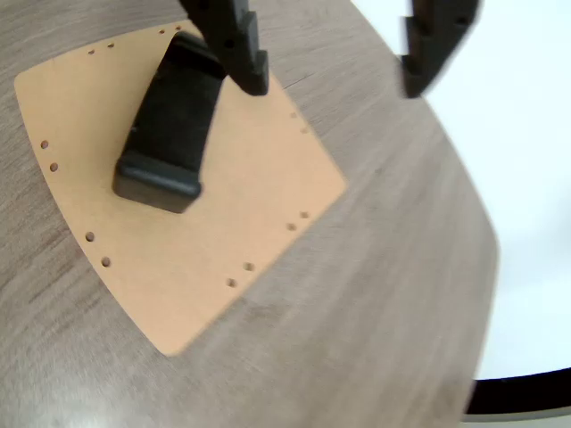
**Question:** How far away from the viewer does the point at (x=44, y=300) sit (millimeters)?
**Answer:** About 145 millimeters from the camera.

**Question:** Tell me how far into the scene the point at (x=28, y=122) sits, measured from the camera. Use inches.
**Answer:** 6.5 inches.

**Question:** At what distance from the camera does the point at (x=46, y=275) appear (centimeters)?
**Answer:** Its depth is about 15.0 centimeters.

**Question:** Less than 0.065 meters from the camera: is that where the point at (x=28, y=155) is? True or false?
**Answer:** false

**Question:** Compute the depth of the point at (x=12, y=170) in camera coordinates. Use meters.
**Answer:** I'd say 0.153 meters.

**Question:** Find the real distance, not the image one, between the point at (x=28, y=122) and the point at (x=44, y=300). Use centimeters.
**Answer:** Straight line: 8.6 centimeters.

